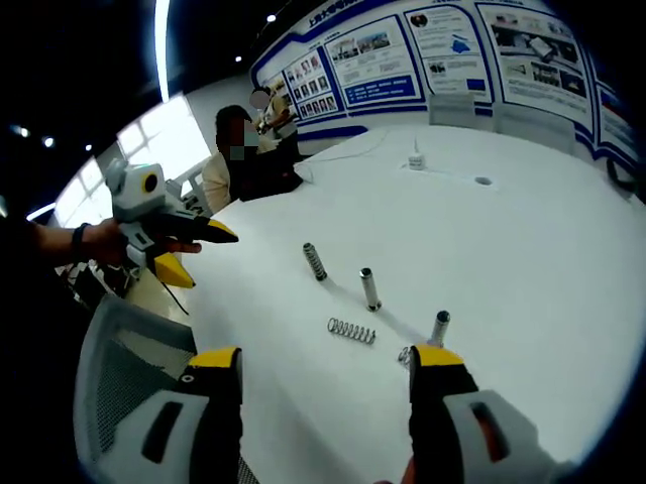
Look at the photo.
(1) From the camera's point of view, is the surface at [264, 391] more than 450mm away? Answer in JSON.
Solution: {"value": false}
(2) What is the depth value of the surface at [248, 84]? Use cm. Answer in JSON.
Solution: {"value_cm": 339.4}
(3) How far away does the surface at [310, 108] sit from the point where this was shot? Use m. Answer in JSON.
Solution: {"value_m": 2.891}
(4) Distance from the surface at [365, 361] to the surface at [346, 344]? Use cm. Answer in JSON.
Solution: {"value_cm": 2.9}
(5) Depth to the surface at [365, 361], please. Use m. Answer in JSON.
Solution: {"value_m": 0.182}
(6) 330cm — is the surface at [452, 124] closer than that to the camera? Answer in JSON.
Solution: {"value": true}
